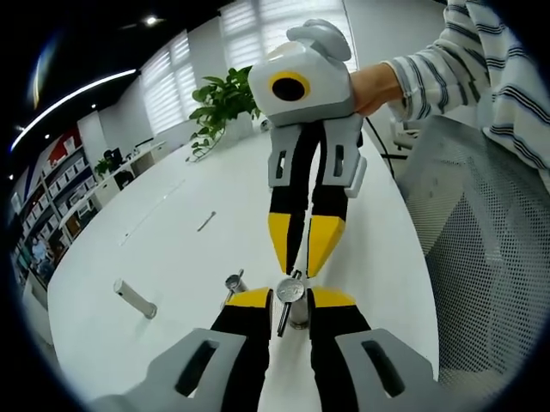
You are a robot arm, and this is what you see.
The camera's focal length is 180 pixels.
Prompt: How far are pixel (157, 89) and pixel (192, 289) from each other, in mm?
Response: 4109 mm

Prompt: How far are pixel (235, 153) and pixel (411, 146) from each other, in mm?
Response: 1437 mm

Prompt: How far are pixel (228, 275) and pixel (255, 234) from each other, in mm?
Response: 75 mm

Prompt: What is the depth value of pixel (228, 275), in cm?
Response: 20.9 cm

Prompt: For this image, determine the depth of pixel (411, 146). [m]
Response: 1.237 m

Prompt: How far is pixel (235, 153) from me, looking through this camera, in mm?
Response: 617 mm

